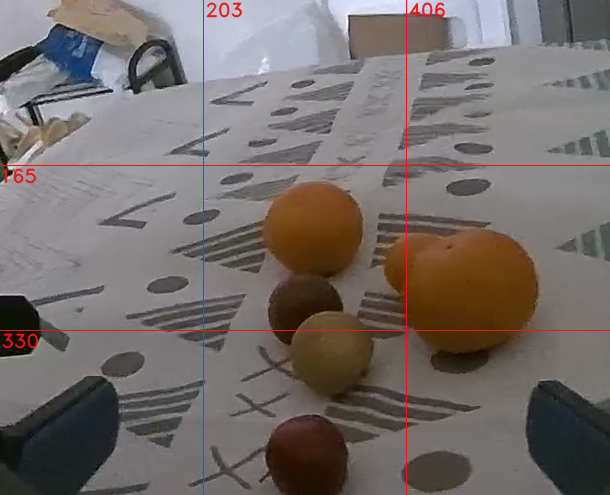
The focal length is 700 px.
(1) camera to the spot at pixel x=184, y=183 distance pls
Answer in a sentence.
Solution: I'd say 37.7 cm.
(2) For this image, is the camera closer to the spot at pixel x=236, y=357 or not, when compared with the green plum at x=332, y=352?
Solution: No.
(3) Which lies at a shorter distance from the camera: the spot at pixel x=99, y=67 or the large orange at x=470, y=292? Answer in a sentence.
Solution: Pretty sure it's the large orange at x=470, y=292.
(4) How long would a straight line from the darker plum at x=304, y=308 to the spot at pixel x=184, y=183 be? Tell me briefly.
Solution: Roughly 17.1 cm in a straight line.
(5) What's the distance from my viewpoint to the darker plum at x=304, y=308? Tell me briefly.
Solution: Looks like 22.8 cm.
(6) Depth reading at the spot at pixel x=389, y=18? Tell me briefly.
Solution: Close to 159.2 cm.
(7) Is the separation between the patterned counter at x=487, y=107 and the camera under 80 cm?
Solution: Yes.
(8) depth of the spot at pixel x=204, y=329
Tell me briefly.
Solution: Estimated at 26.0 cm.
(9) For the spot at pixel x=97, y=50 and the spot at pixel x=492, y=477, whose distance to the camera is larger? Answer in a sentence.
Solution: The spot at pixel x=97, y=50 is further away.
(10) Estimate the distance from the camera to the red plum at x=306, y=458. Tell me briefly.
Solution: About 17.3 cm from the camera.
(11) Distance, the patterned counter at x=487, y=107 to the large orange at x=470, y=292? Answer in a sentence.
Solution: That's roughly 19.4 cm.
